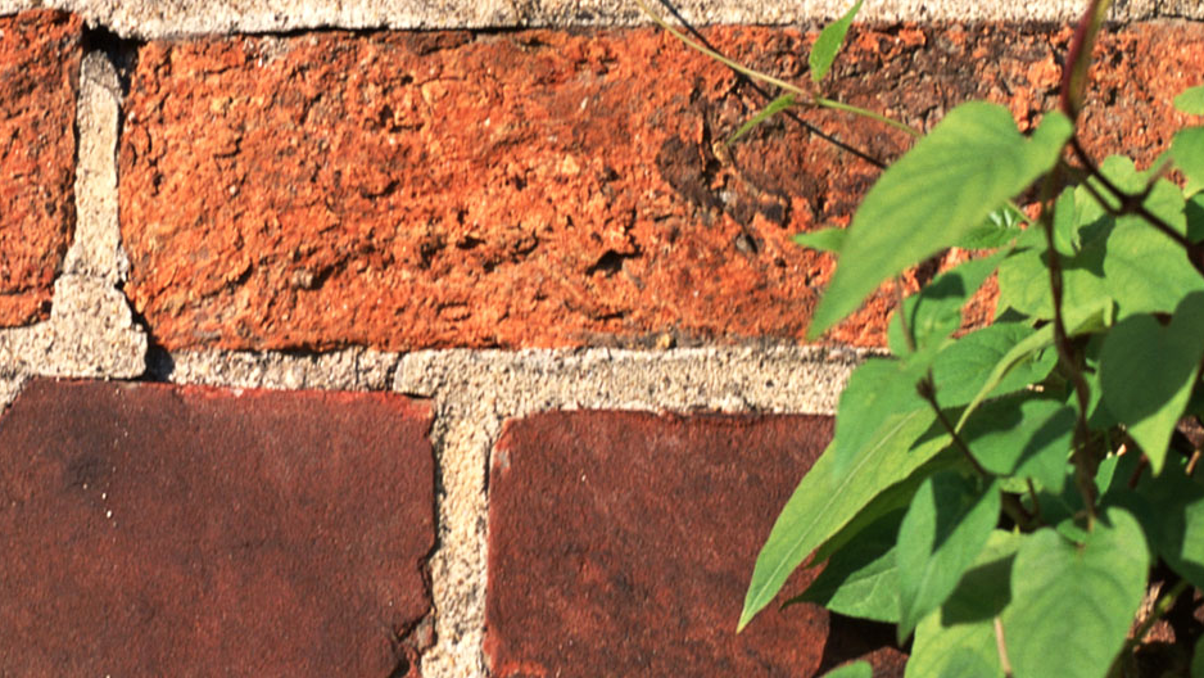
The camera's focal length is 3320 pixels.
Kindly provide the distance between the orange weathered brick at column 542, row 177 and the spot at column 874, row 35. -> 7.5 centimeters
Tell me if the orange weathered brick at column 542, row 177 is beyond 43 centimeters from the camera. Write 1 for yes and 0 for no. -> 1
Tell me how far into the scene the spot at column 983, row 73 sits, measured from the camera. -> 68.7 centimeters
